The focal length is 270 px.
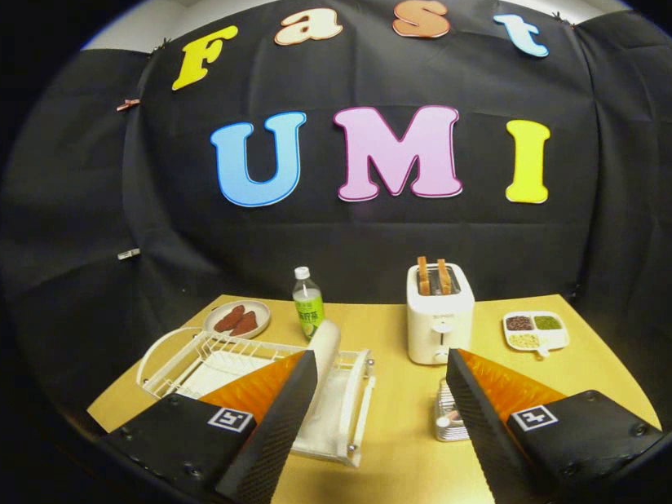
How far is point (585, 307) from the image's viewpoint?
0.672 m

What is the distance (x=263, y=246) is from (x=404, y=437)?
2.292ft

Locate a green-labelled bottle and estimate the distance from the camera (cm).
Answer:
(307, 303), 53.1 cm

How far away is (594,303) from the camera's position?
0.626 metres

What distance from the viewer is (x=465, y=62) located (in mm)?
540

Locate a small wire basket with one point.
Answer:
(447,422)

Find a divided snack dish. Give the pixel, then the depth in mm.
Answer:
[535,329], 456 mm

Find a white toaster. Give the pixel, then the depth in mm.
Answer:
(439, 321), 411 mm

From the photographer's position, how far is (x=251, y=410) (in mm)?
84

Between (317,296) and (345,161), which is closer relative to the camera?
(317,296)

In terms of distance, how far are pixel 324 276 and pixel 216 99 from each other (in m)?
0.780

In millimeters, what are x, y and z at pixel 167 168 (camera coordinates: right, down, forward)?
(-640, -338, 794)

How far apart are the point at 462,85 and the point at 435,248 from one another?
58.3 cm

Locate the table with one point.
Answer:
[396,450]

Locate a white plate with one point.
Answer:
[325, 348]

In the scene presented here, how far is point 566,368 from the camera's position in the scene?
32.8 centimetres

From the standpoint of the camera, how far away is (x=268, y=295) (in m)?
0.884

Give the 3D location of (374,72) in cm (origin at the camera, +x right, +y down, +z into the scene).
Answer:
(8.0, -59.5, 60.4)

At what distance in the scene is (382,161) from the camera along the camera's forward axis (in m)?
0.682

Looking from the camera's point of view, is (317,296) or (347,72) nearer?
(317,296)

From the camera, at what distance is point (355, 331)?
2.021 feet

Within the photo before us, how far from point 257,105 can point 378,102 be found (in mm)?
368
